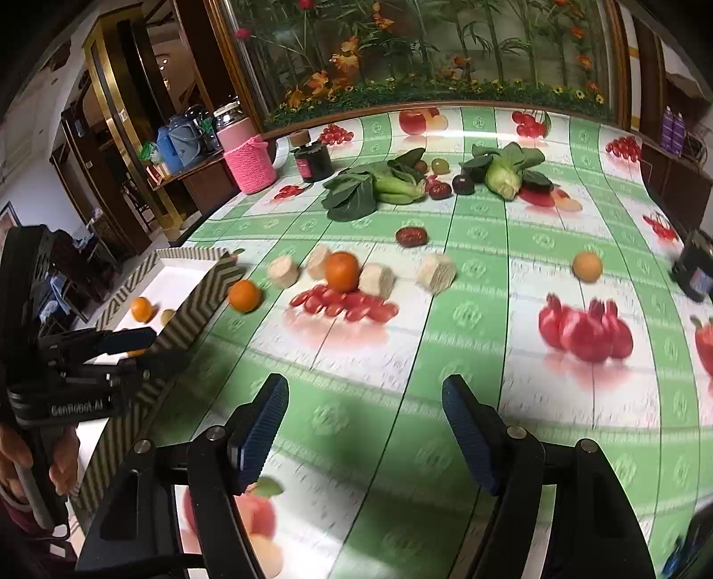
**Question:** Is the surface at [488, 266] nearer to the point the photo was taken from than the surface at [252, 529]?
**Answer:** No.

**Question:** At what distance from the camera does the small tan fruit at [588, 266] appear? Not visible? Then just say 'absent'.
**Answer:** 17 cm.

